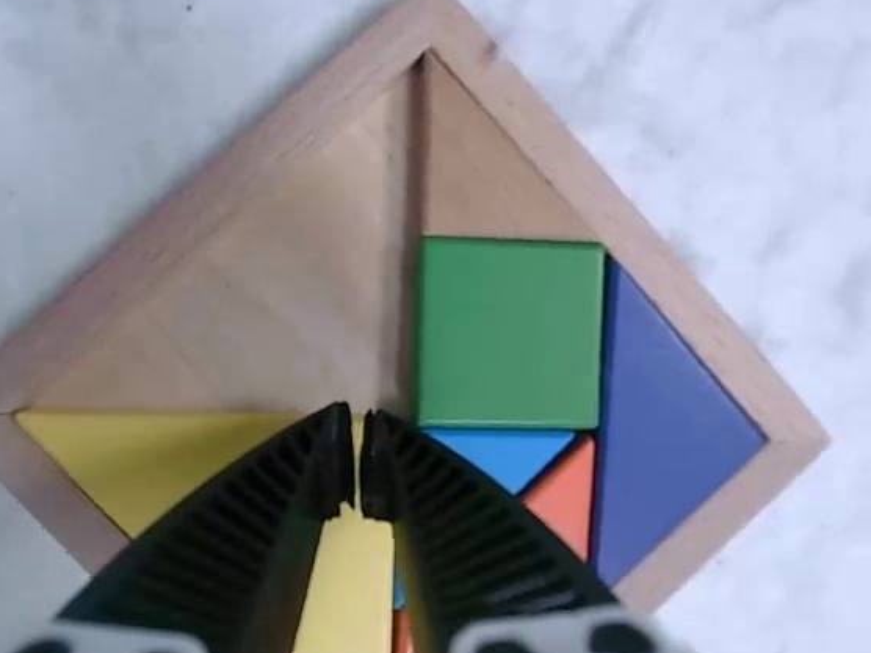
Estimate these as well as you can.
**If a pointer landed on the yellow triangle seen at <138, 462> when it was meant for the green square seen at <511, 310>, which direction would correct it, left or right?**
Right

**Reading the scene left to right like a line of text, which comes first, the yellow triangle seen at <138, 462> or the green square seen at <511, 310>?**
The yellow triangle

